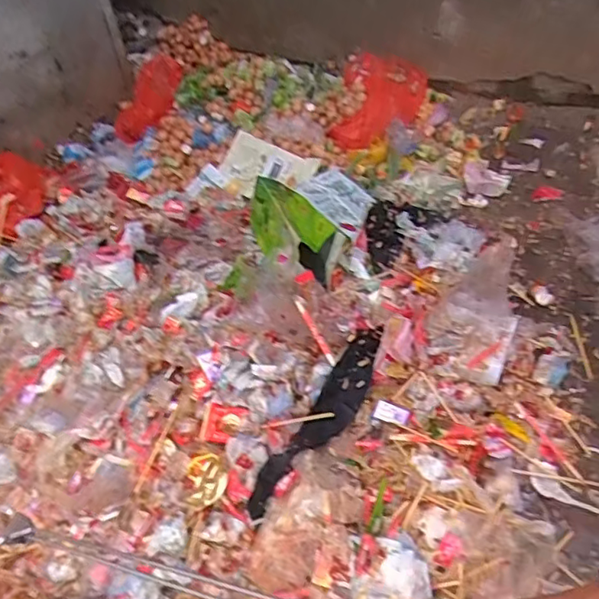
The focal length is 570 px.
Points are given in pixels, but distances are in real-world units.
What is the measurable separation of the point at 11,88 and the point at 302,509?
175.4cm

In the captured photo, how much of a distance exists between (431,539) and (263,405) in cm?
46.7

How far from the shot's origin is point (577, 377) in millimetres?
1572

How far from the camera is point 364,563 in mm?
1098

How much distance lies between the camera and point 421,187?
2067 millimetres

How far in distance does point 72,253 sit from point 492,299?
117.3cm

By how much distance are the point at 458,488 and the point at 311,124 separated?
138.9 cm

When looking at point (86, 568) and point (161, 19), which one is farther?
point (161, 19)

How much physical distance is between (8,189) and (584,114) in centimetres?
212.2

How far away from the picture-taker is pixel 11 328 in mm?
1447

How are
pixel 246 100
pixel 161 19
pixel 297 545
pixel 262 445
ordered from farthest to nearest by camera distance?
1. pixel 161 19
2. pixel 246 100
3. pixel 262 445
4. pixel 297 545

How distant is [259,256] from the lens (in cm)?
170.2

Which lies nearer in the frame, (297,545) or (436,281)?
(297,545)

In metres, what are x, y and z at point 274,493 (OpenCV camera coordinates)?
(-0.053, 0.419, 1.230)

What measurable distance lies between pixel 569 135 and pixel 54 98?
6.458 feet

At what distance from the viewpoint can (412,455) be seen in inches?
51.66

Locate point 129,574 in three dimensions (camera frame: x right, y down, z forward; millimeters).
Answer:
(-363, 588, 1220)

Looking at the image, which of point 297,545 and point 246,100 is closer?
point 297,545

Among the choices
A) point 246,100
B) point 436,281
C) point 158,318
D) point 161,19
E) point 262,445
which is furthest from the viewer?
point 161,19

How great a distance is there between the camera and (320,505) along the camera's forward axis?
1176 mm

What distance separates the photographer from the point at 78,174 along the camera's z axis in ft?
6.52

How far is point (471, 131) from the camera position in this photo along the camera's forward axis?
91.84 inches

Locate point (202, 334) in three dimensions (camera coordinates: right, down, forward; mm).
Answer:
(-240, 86, 1406)
